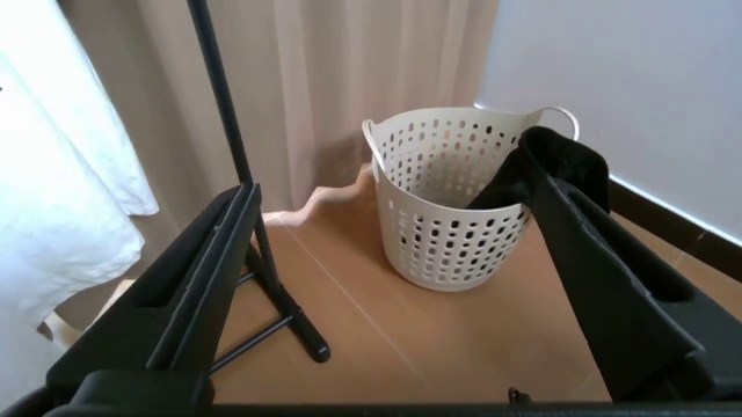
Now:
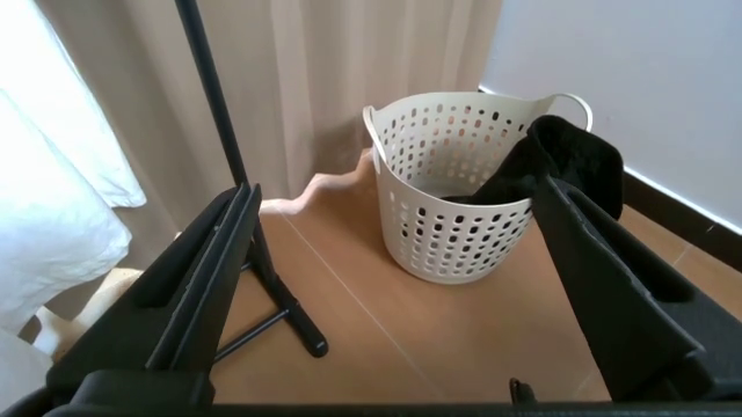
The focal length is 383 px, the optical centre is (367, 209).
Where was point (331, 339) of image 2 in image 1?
[333, 345]
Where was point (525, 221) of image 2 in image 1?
[519, 227]
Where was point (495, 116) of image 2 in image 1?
[488, 130]
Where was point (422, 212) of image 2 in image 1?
[420, 218]
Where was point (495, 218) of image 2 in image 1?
[489, 223]
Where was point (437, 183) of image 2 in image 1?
[435, 196]
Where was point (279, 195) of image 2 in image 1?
[283, 207]
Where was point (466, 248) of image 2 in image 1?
[463, 254]
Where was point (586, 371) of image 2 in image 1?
[583, 374]
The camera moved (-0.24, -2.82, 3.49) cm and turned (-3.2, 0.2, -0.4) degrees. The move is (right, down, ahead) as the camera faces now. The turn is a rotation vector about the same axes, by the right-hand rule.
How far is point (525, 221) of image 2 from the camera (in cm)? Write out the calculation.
In image 1: (519, 227)
Lens distortion: small
Without the rotation = (519, 227) rotated by (3.2, -0.2, 0.4) degrees = (517, 207)
Shift in y = 207 - 221 = -14 px
Pixels from centre = 207 - 209 = -2 px
Depth = (focal length · move down - pixels from centre · move ahead) / shift = (383 · (-2.82) - (-2) · 3.49) / (-14) = (-1080.06 - (-6.98)) / (-14) = -1073.08 / (-14) = 76.6 cm
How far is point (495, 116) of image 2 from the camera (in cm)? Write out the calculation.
In image 1: (488, 130)
Lens distortion: small
Without the rotation = (488, 130) rotated by (3.2, -0.2, 0.4) degrees = (489, 108)
Shift in y = 108 - 116 = -8 px, too small to triangulate
Depth ≈ 93.7 cm
